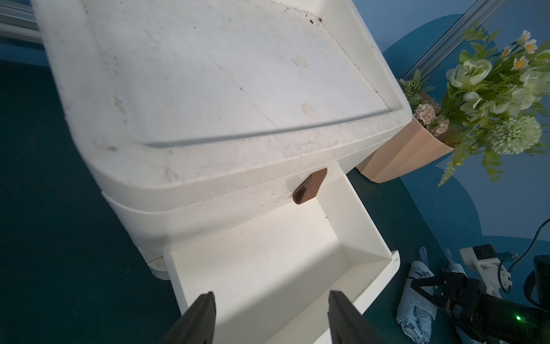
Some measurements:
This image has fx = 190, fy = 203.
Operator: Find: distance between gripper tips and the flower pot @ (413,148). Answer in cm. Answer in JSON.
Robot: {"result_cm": 44.8}
